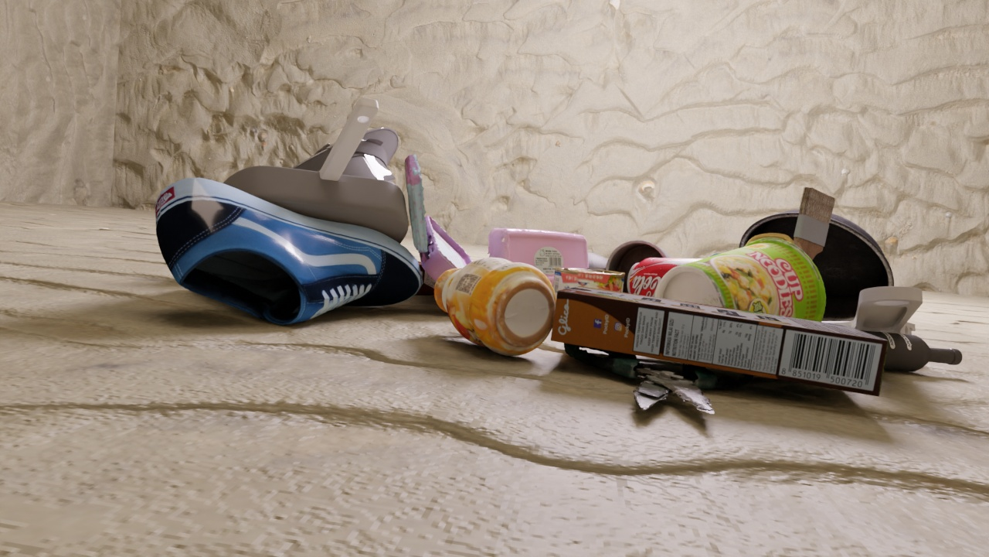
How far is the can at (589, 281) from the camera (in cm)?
86.9
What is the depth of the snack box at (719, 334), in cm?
46.2
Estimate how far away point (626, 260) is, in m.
0.929
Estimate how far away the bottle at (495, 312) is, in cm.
50.2
